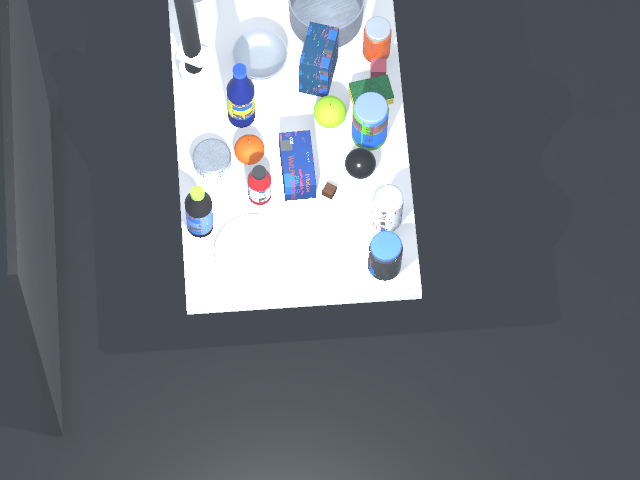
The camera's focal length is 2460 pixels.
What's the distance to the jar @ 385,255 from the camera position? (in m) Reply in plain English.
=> Somewhere near 5.21 meters.
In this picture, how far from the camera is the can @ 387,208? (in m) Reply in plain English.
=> Maybe 5.25 meters.
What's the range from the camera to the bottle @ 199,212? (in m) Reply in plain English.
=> About 5.23 meters from the camera.
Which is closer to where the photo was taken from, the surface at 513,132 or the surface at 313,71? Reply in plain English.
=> The surface at 313,71 is the nearer one.
